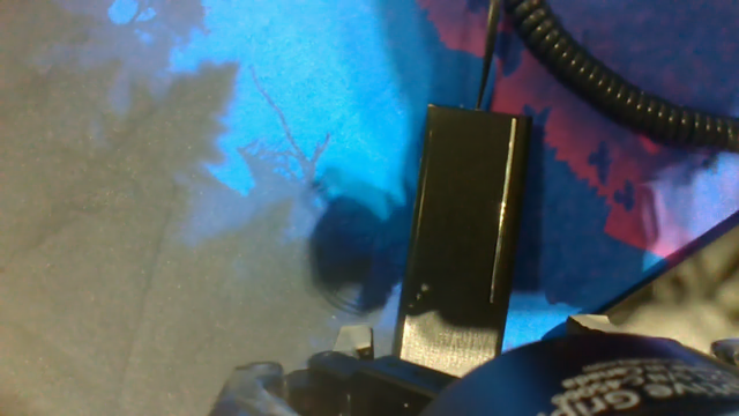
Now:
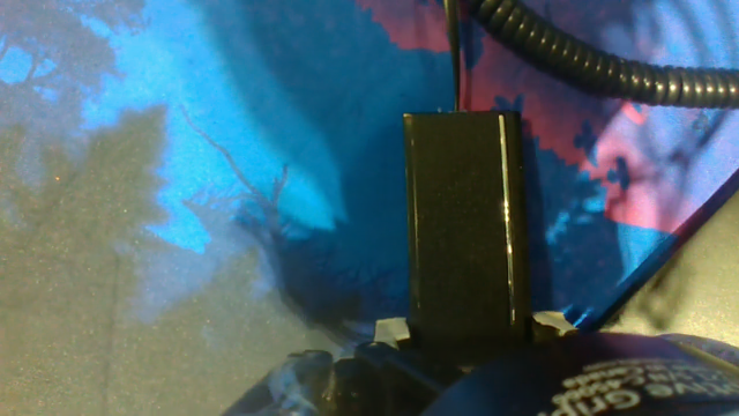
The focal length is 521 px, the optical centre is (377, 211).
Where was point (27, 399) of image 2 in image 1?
[78, 291]
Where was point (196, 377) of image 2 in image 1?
[221, 301]
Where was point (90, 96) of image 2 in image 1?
[178, 45]
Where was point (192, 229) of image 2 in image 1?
[241, 173]
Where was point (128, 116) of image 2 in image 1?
[206, 68]
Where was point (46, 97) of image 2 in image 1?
[143, 40]
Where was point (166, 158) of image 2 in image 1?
[231, 109]
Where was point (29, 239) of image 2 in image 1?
[107, 157]
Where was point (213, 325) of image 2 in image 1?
[243, 259]
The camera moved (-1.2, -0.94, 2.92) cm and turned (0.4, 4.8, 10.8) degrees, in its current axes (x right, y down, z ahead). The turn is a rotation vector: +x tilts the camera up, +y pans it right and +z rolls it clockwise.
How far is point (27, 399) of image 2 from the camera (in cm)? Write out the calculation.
Same point in image 1: (78, 291)
Lens distortion: small
Without the rotation = (78, 291) rotated by (-0.4, -4.8, -10.8) degrees = (39, 361)
Parallax in y = 361 - 399 = -38 px
Pixels from centre = 361 - 211 = 150 px
Depth = (focal length * move down - pixels from centre * move ahead) / parallax = (521 * (-0.94) - 150 * 2.92) / (-38) = (-489.74 - 438) / (-38) = -927.74 / (-38) = 24.4 cm
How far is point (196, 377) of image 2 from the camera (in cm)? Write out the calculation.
Same point in image 1: (221, 301)
Lens distortion: small
Without the rotation = (221, 301) rotated by (-0.4, -4.8, -10.8) degrees = (193, 340)
Parallax in y = 340 - 377 = -37 px
Pixels from centre = 340 - 211 = 129 px
Depth = (focal length * move down - pixels from centre * move ahead) / parallax = (521 * (-0.94) - 129 * 2.92) / (-37) = (-489.74 - 376.68) / (-37) = -866.42 / (-37) = 23.4 cm
